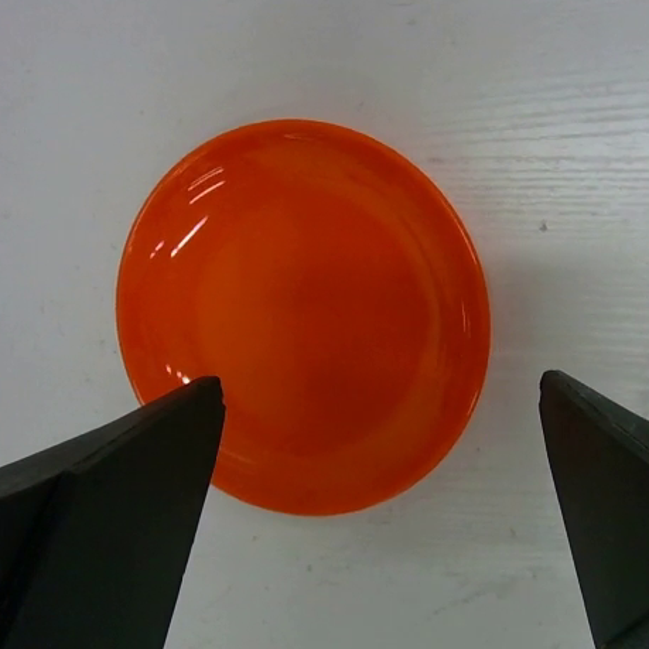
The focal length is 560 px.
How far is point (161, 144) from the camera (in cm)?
23.1
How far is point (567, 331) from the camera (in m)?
0.20
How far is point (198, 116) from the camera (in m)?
0.23
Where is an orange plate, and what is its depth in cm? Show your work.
Pixel: (299, 266)
Endpoints: (175, 165), (437, 462)
Size in the image = √((437 − 175)² + (462 − 165)²) = 396 px
Physical size ≈ 15.3 cm
Depth = focal length × physical size / size in the image = 560 × 15.3 / 396 = 21.6 cm
